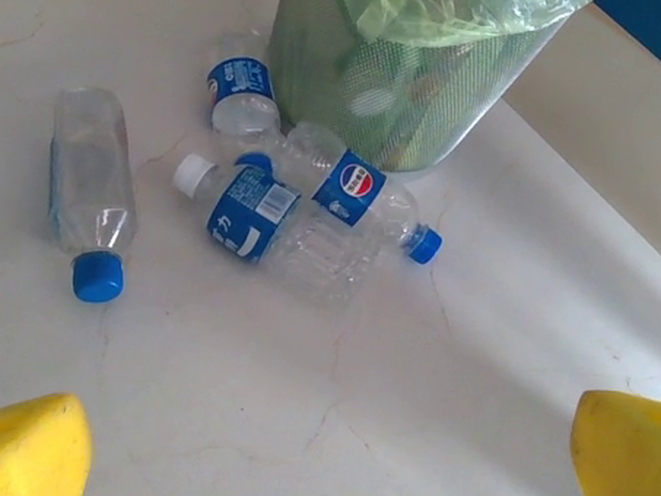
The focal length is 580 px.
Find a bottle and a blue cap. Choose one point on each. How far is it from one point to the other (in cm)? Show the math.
Bottle: pixel (94, 218), depth ≈ 37.6 cm
Blue cap: pixel (97, 269), depth ≈ 35.9 cm
Offset in the image plane ≈ 3.3 cm
Depth offset = 37.6 − 35.9 = 1.7 cm
Total distance = √(offset in the image plane² + depth offset²) = √(3.3² + 1.7²) = 3.7 cm
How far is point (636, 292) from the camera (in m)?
0.59
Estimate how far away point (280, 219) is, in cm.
40.7
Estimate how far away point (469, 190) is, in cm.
59.1
